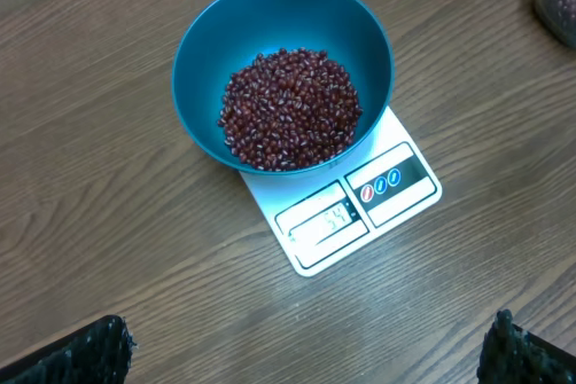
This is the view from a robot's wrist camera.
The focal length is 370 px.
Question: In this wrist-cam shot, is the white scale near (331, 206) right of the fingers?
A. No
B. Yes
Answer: B

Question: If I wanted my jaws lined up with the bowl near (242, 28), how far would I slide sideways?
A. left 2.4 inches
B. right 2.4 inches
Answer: A

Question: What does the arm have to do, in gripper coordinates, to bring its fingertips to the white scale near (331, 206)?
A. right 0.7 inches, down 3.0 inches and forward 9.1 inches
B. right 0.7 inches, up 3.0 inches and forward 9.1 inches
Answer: A

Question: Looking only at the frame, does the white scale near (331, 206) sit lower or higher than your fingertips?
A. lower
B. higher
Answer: B

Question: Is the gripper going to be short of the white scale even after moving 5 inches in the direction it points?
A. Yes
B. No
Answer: A

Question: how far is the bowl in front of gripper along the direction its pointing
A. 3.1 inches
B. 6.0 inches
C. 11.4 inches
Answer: C

